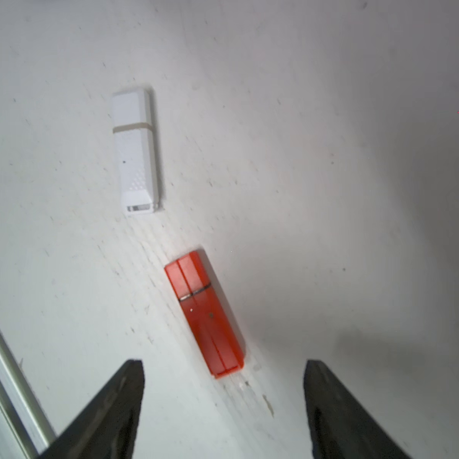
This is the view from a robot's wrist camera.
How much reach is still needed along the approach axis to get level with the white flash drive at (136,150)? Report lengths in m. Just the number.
0.058
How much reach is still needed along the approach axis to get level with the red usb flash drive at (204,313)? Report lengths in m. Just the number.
0.026
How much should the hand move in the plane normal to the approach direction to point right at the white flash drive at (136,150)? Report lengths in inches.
left by 1.5, up by 2.6
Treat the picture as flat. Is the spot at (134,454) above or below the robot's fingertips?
below
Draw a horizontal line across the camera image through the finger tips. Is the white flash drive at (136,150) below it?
no
